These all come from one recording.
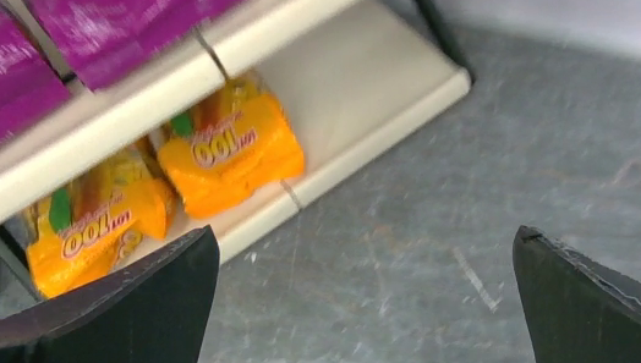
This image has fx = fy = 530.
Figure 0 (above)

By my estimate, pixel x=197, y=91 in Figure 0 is 376 millimeters from the camera.
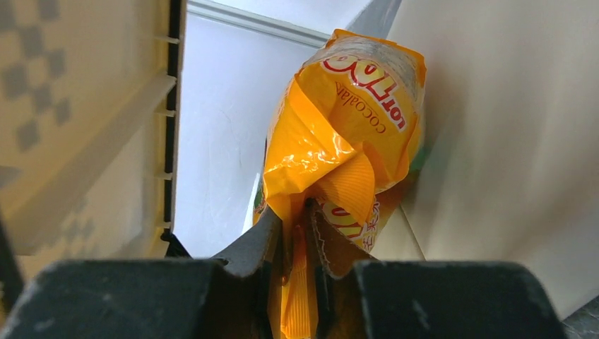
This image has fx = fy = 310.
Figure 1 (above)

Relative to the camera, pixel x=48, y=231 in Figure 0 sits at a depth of 505 millimeters.
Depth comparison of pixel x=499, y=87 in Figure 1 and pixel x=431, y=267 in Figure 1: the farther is pixel x=499, y=87 in Figure 1.
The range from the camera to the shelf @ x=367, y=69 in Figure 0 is 603 millimeters.
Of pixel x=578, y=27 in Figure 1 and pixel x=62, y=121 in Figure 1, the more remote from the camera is pixel x=62, y=121 in Figure 1.
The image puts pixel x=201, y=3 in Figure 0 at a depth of 355 millimeters.
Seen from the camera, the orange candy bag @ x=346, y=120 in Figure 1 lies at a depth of 124 millimeters.
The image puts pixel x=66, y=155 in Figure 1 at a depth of 152 millimeters.
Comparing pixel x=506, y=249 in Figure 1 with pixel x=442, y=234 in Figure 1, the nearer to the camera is pixel x=506, y=249 in Figure 1.
